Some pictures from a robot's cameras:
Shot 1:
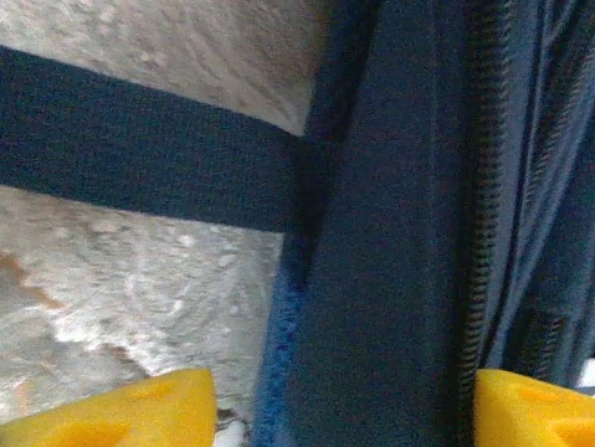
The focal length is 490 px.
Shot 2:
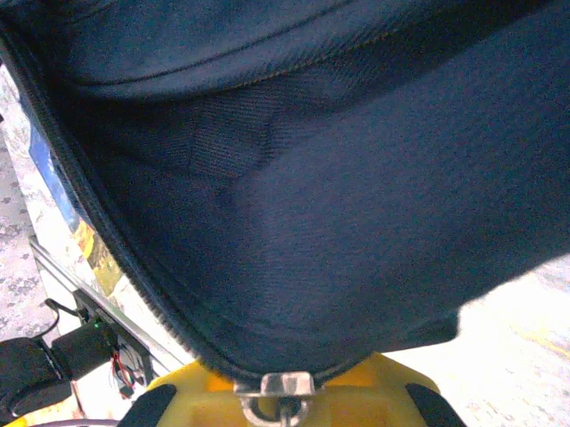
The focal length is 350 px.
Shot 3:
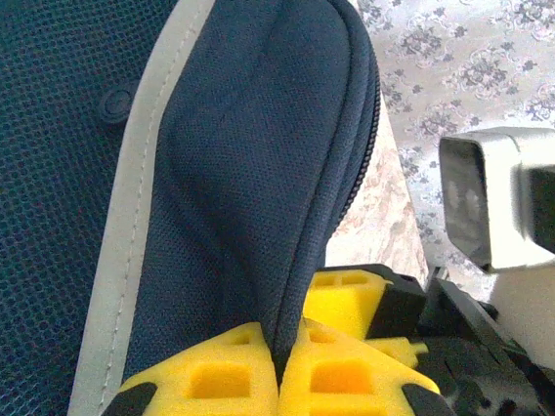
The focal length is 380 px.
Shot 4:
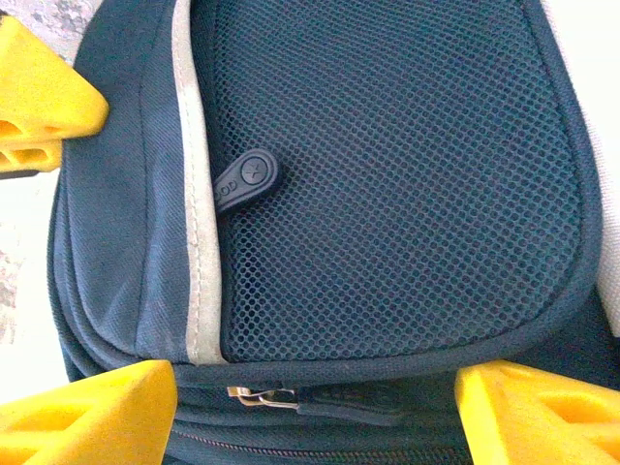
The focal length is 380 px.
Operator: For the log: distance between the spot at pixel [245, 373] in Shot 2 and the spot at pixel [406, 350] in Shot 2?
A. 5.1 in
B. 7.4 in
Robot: A. 5.1 in
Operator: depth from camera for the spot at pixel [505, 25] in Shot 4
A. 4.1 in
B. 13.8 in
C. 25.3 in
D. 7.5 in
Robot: A. 4.1 in
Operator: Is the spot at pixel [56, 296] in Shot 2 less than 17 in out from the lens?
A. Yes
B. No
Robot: B. No
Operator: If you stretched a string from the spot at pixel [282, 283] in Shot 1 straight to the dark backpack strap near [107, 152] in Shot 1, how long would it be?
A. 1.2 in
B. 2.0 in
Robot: B. 2.0 in
